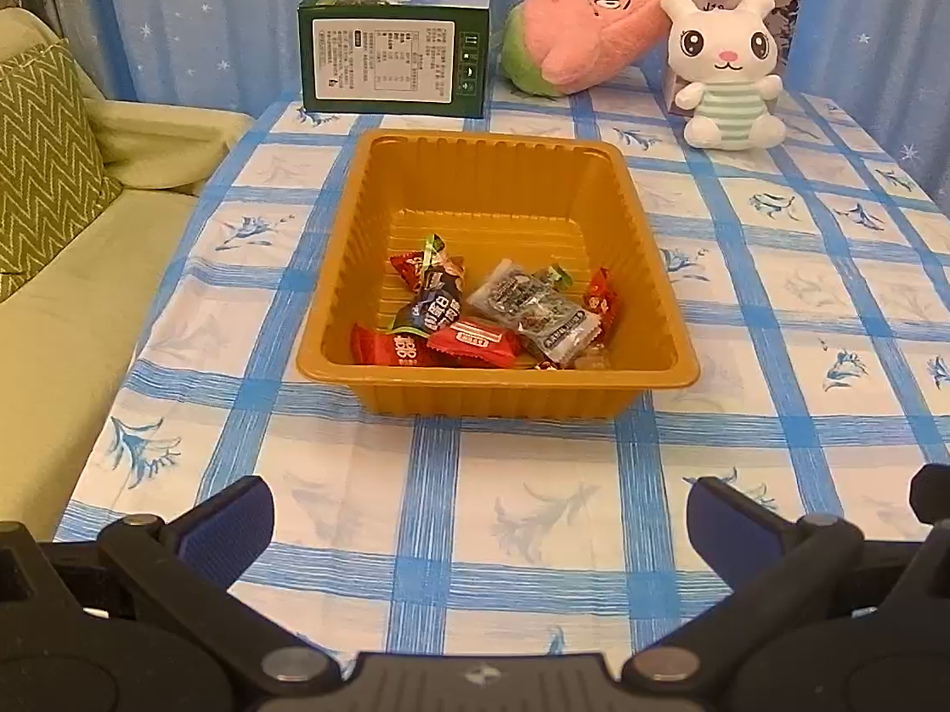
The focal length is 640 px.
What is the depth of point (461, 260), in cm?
46.0
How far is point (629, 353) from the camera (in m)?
0.398
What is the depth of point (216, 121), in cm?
105.9
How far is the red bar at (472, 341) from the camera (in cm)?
38.1
